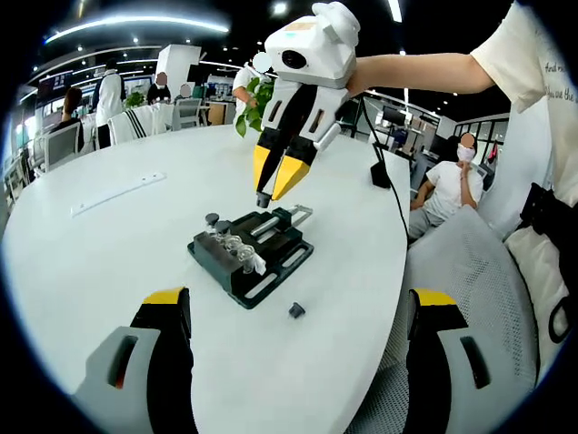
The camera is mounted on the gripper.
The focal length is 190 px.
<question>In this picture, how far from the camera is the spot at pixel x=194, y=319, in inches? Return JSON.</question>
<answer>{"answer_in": 6.9}</answer>
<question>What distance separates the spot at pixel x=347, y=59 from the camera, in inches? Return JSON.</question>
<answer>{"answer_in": 4.7}</answer>
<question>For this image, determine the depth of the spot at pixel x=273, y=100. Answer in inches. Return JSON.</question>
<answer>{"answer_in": 7.1}</answer>
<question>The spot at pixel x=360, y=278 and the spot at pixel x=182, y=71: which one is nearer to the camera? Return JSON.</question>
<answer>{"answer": "spot at pixel x=360, y=278"}</answer>
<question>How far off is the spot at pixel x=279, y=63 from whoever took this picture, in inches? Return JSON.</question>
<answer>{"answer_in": 5.3}</answer>
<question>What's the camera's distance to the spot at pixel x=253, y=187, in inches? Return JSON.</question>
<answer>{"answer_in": 18.0}</answer>
